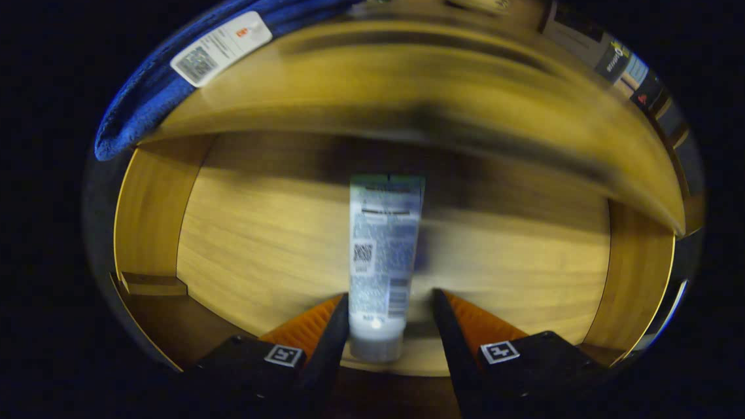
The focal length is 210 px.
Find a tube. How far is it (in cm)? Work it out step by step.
Location: (382, 259)
Endpoints: (349, 265), (413, 271)
Size in pixels = sqrt((413 - 349)**2 + (271 - 265)**2) = 64 px
Actual size ~ 3.7 cm
Distance from the camera = focal length * actual size / size in pixels = 210 * 3.7 / 64 = 12.1 cm
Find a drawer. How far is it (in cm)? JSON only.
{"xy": [244, 246], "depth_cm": 14.9}
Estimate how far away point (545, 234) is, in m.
0.140
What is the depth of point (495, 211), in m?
0.143
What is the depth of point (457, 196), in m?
0.145
